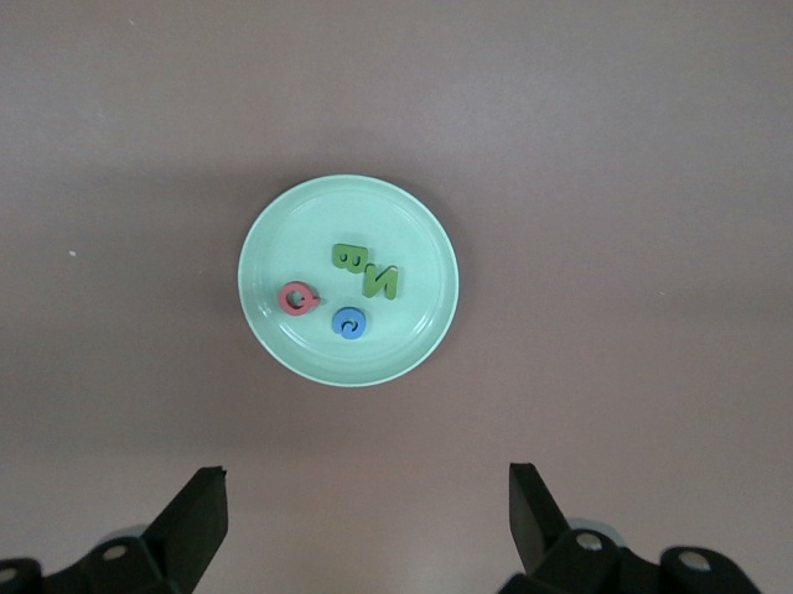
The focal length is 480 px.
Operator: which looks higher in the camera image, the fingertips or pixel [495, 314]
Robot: In the camera image, pixel [495, 314] appears higher than the fingertips.
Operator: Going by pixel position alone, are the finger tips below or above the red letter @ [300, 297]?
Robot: The finger tips appear below the red letter @ [300, 297] in the image.
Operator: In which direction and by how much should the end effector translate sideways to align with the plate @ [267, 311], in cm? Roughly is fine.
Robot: My estimate is 11 cm to the left.
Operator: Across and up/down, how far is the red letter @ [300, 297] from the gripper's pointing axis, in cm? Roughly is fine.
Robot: Go 8 cm to the left and 3 cm up.
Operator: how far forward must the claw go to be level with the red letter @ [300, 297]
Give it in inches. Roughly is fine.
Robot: 12 in or so.
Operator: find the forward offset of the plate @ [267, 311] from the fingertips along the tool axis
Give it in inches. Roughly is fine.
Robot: Roughly 11 in ahead of the tips.
